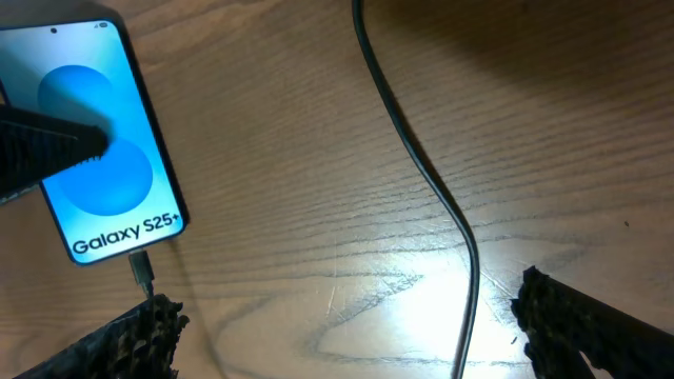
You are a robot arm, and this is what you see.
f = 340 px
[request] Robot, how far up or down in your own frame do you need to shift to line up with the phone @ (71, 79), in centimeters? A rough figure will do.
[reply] up by 4 cm
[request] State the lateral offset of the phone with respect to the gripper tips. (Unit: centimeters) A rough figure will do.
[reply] left by 18 cm
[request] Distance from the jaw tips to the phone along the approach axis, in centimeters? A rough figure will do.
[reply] approx. 16 cm
